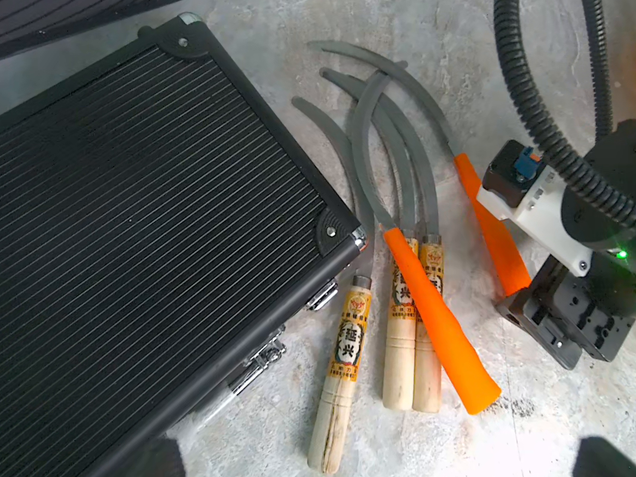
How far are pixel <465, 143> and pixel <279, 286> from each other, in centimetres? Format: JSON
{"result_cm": 23.1}
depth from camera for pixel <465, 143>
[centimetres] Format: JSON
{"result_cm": 37.7}
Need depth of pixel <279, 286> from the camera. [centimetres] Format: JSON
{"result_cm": 27.4}
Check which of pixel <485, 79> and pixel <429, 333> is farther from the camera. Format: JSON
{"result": "pixel <485, 79>"}
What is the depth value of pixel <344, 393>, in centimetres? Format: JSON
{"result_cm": 30.7}
